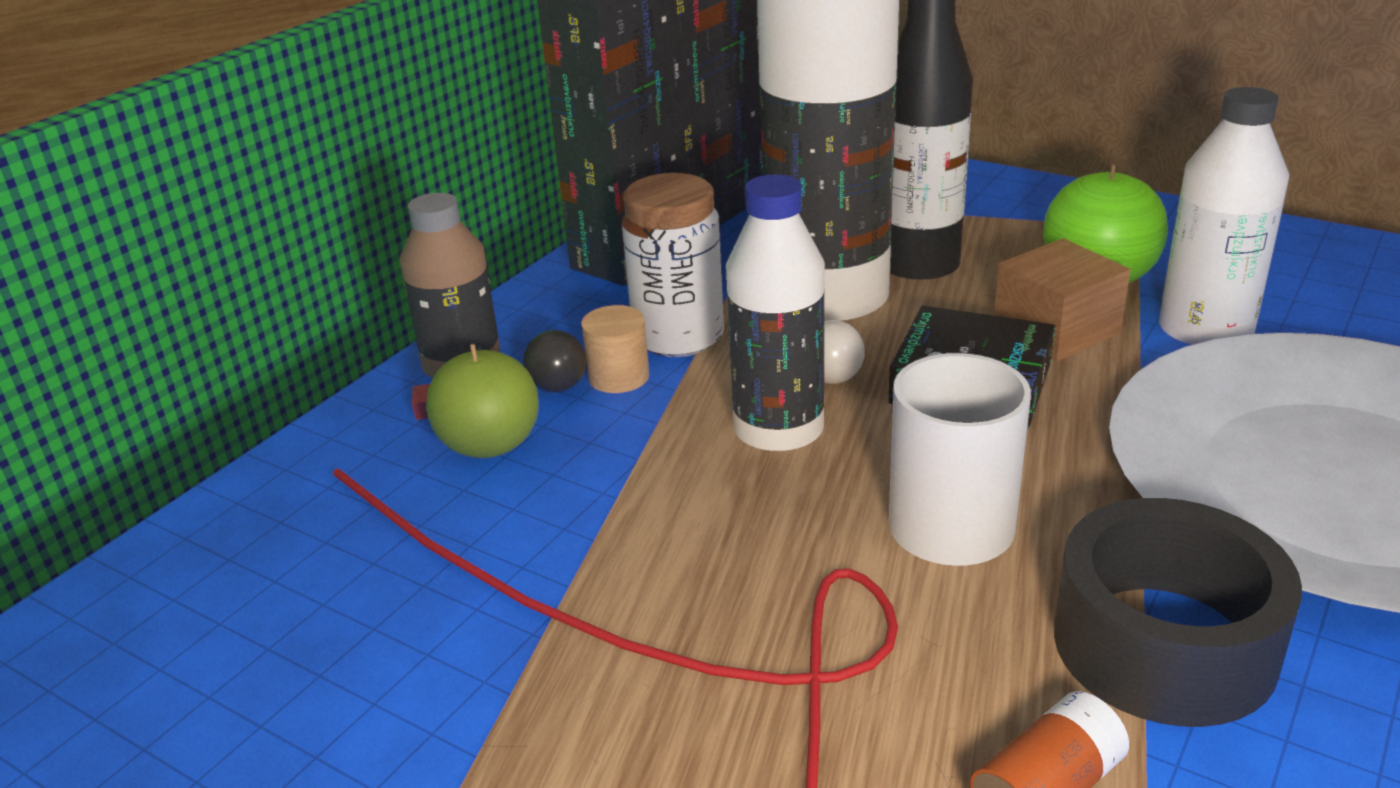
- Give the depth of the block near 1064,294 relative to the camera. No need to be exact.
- 77 centimetres
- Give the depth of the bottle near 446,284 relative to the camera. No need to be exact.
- 77 centimetres
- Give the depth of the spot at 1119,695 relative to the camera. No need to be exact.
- 54 centimetres
